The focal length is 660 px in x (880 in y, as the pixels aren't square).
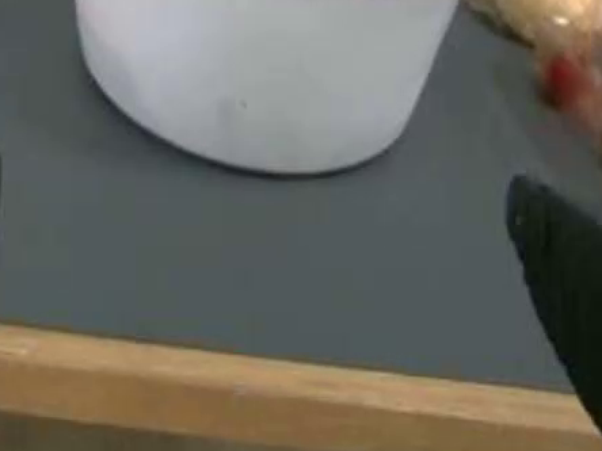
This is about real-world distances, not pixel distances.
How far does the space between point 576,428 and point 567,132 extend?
181mm

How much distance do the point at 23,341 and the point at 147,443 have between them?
37.63 inches

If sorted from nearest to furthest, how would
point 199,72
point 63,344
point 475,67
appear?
point 63,344 → point 199,72 → point 475,67

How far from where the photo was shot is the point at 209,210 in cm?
28.9

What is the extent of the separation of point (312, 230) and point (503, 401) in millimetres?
91

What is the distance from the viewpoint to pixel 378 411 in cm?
24.4

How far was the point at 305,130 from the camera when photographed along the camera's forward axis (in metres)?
0.304

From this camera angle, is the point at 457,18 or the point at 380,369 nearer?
the point at 380,369

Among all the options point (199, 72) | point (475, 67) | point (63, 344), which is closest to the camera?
point (63, 344)

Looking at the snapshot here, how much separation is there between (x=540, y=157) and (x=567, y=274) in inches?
10.88

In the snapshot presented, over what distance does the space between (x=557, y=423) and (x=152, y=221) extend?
16.5cm

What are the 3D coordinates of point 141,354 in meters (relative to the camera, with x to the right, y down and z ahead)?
(-0.057, 0.034, 0.232)

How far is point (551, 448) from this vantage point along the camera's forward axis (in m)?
0.261

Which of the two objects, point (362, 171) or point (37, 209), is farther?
point (362, 171)

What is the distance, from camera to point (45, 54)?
13.52 inches

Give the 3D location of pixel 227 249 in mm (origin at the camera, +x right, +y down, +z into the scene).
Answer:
(-31, 8, 276)

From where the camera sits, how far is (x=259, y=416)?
240 mm

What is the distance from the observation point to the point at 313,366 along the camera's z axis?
247 mm

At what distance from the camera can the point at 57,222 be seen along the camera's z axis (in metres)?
0.261

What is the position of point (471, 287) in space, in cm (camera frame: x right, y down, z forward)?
(7.1, 2.0, 29.5)

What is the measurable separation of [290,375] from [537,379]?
3.82 inches

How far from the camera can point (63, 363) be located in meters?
0.222

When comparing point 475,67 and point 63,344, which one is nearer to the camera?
point 63,344
